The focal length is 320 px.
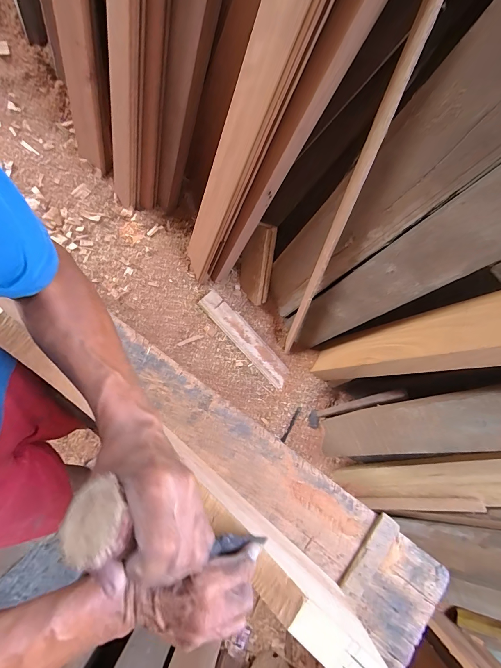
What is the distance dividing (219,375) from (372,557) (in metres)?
0.555

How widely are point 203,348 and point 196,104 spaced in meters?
0.595

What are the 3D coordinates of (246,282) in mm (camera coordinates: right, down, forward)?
(-13, -147, 928)

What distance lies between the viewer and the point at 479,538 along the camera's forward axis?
74.4 centimetres

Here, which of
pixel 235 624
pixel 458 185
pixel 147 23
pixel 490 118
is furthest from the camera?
pixel 147 23

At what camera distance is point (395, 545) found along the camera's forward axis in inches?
20.68

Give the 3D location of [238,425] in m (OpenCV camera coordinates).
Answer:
(-0.023, 0.164, 0.571)

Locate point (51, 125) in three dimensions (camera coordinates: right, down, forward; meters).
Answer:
(-0.562, -0.585, 0.908)

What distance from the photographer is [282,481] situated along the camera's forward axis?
1.811ft

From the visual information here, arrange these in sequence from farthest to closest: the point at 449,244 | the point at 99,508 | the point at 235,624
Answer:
the point at 449,244, the point at 235,624, the point at 99,508

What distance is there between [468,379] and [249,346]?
53.7cm

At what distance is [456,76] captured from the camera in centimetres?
41.7

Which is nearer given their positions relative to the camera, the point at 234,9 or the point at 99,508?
the point at 99,508

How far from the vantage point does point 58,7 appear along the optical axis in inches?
26.38

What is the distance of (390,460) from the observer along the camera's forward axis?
0.894 meters

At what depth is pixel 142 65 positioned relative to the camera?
633 millimetres

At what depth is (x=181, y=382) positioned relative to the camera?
583 millimetres

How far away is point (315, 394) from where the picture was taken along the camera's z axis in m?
0.967

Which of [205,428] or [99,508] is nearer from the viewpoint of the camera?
[99,508]

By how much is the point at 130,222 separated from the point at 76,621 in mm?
892

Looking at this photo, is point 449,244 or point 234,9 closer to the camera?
point 449,244

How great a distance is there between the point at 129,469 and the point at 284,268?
0.685m

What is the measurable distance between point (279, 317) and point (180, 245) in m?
0.361
